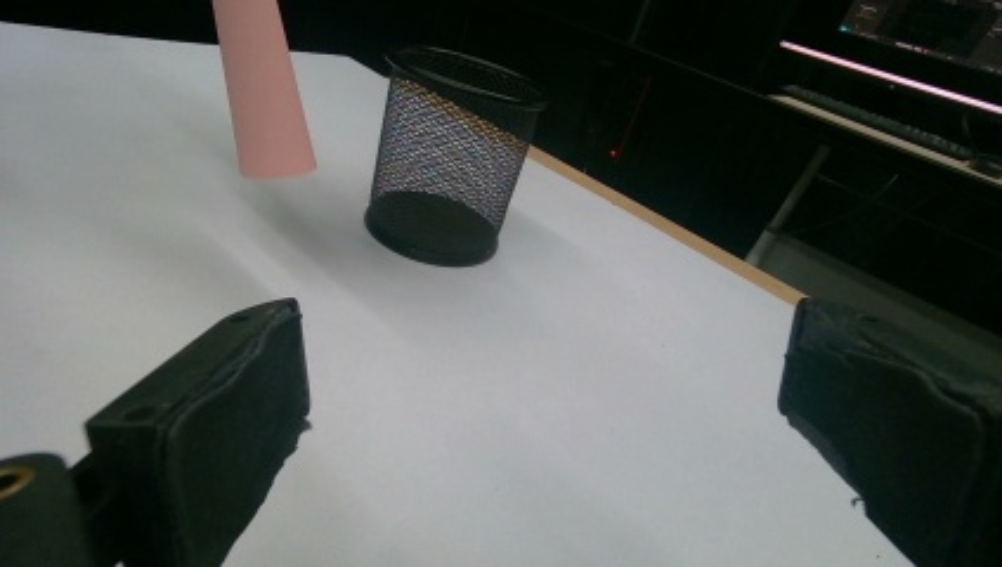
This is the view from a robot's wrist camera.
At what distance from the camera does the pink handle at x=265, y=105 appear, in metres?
Its depth is about 0.200 m.
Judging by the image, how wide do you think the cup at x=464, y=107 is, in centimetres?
I'd say 7.6 cm.
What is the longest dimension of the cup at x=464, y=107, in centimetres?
Roughly 12.7 cm at its longest.
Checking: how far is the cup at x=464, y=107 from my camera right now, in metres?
Roughly 0.246 m.
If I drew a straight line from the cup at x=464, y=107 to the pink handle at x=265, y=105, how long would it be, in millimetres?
Estimated: 89 mm.
